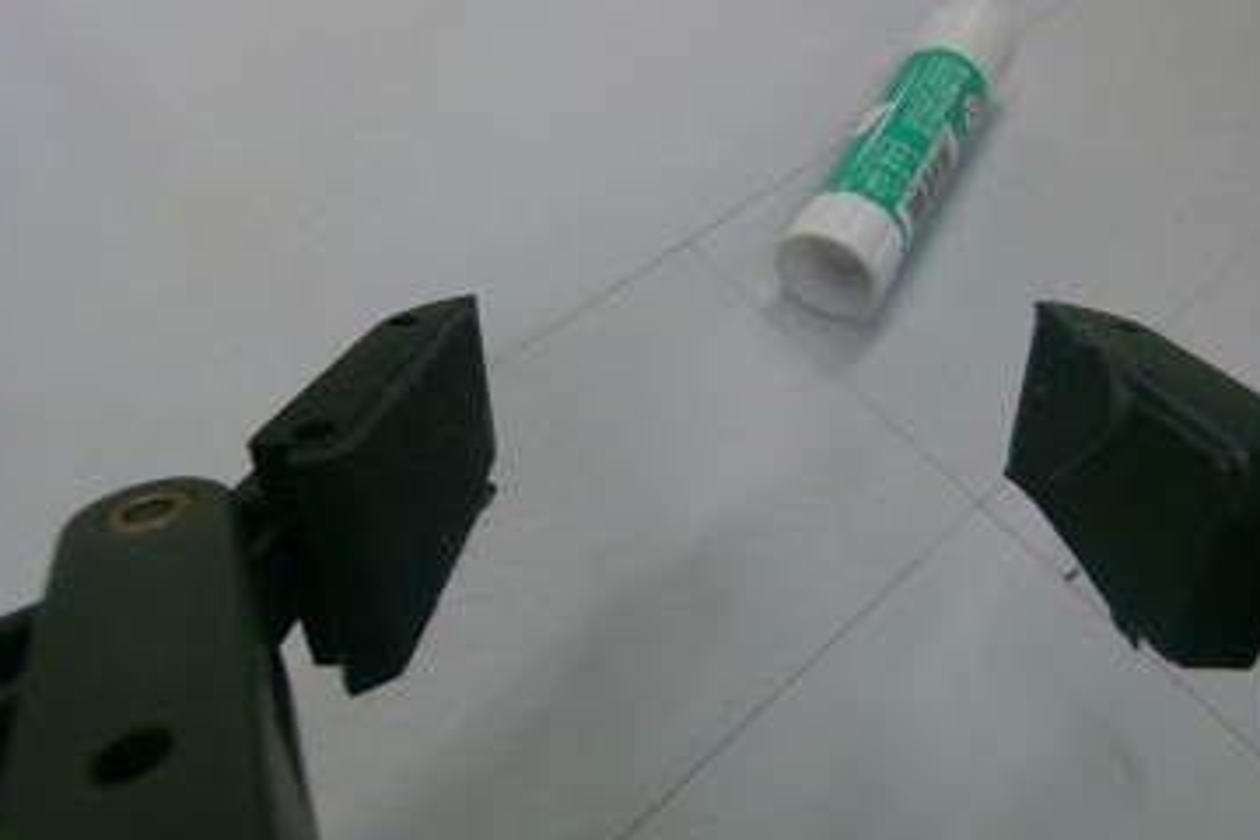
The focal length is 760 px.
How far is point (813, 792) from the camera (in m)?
0.13
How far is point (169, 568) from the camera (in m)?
0.06
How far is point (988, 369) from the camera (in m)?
0.17
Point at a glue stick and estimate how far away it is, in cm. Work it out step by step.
Pixel: (890, 159)
Edges: (855, 128), (950, 181)
Apparent span = √((950 - 855)² + (181 - 128)²) = 109 px
Physical span ≈ 2.5 cm
Depth = focal length · physical span / apparent span = 760 · 2.5 / 109 = 17.4 cm
